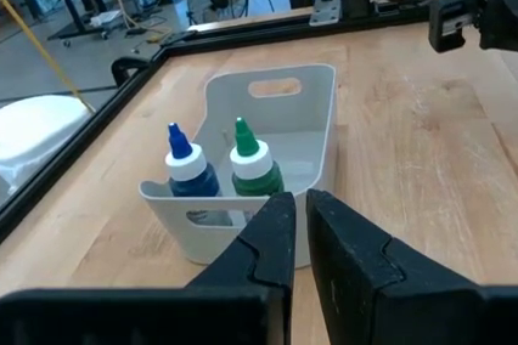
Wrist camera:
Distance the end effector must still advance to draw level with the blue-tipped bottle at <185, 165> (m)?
0.156 meters
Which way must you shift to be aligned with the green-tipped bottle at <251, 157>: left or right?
Left
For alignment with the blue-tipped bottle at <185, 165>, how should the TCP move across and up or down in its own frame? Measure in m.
Left 0.063 meters / down 0.061 meters
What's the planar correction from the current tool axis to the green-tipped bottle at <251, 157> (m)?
Left 0.017 meters / down 0.051 meters
